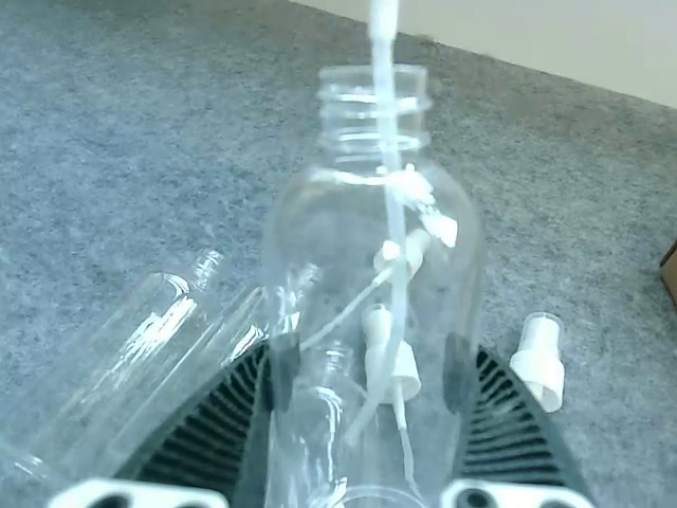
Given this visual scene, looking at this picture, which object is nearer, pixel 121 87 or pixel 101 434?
pixel 101 434

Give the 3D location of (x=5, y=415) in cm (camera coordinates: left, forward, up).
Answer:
(14.3, 19.7, -6.7)

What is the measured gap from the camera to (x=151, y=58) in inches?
16.49

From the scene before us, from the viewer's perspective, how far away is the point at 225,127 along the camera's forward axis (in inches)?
13.70

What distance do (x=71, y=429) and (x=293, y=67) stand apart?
327 mm

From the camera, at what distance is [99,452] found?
0.615ft

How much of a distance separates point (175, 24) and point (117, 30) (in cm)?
5.3

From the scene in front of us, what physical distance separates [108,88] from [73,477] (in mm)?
311

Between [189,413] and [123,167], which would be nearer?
[189,413]

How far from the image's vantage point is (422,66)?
16.46 inches

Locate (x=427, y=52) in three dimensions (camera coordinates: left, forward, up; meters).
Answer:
(-0.070, 0.437, 0.184)

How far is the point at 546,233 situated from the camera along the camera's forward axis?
27.8cm

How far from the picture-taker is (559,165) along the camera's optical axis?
323mm

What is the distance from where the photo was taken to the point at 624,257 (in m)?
0.266

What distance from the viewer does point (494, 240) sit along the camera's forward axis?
0.895 ft

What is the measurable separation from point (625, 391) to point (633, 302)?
5.4cm

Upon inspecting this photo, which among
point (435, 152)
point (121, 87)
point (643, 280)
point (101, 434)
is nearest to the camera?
point (101, 434)
